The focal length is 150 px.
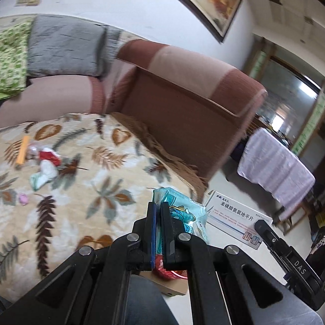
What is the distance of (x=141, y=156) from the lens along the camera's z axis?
66.3 centimetres

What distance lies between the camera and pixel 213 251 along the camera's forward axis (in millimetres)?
69

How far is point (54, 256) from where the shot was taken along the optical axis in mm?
227

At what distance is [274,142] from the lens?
1344 millimetres

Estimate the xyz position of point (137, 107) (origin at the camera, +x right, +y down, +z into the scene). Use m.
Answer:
(-0.153, -0.346, 0.913)

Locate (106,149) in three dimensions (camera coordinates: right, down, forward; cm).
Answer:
(-23.2, -5.3, 60.0)

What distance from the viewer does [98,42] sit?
2.180 ft

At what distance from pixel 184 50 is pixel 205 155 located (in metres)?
0.587

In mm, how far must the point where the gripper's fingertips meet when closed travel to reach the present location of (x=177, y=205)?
18

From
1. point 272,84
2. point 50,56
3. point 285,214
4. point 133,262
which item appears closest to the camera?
point 133,262

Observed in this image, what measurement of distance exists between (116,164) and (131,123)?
15.17 inches

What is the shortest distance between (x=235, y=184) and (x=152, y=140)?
4.870 feet

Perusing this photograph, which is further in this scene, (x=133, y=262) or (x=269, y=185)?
(x=269, y=185)

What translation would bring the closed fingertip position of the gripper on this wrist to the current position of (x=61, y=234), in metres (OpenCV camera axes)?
(-0.234, 0.130, 0.146)

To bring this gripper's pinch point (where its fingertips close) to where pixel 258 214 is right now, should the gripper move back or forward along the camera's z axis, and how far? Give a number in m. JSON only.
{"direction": "forward", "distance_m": 0.050}

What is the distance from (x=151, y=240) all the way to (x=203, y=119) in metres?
0.683

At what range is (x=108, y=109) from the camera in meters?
0.915

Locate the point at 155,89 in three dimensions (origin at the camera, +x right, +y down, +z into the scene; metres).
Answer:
(-0.039, -0.421, 0.822)

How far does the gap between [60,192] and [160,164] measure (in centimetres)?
42.4

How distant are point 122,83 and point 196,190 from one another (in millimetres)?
768

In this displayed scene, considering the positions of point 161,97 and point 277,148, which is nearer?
point 161,97

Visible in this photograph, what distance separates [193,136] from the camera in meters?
0.720

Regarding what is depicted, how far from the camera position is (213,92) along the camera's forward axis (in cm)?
58.3

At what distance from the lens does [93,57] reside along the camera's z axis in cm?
71.2

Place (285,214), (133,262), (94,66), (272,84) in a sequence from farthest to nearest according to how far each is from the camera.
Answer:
(272,84), (285,214), (94,66), (133,262)

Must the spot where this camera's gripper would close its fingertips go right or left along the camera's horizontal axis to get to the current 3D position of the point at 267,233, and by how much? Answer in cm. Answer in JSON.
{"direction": "right", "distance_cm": 14.5}

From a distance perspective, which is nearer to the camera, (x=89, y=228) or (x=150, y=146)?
(x=89, y=228)
